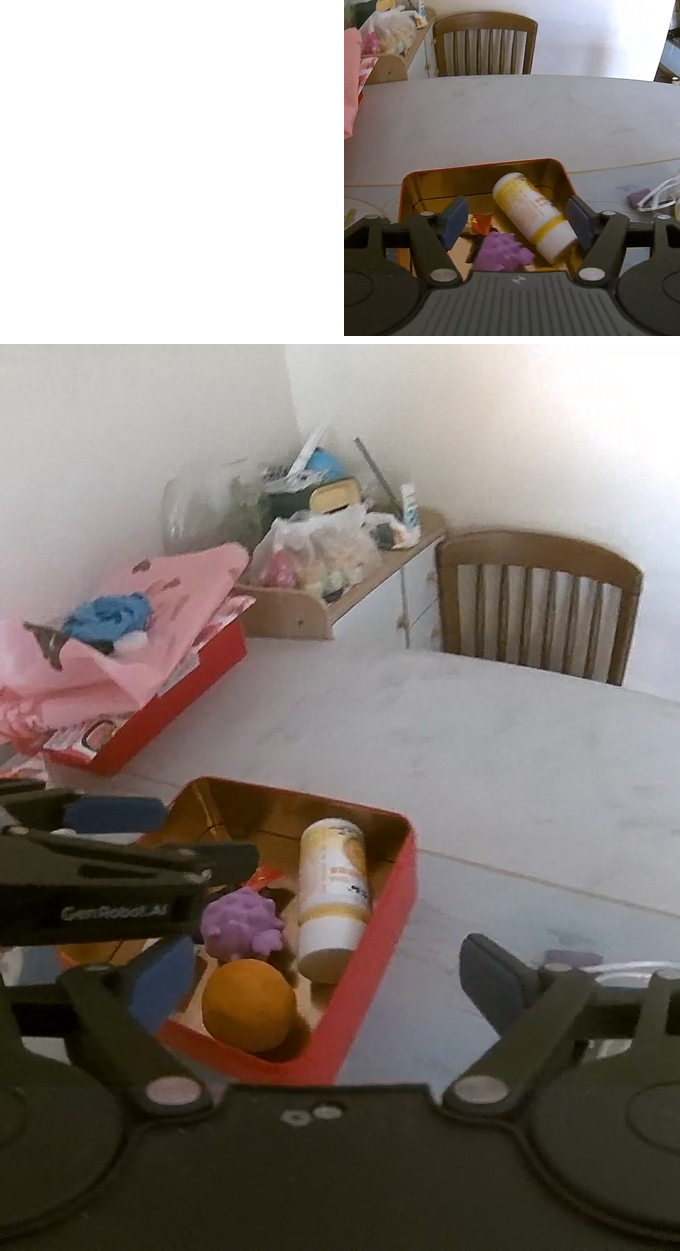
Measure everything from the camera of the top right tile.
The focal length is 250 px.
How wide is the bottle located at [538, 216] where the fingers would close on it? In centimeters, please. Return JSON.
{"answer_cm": 4.5}
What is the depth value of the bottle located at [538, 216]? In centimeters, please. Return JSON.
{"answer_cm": 24.1}
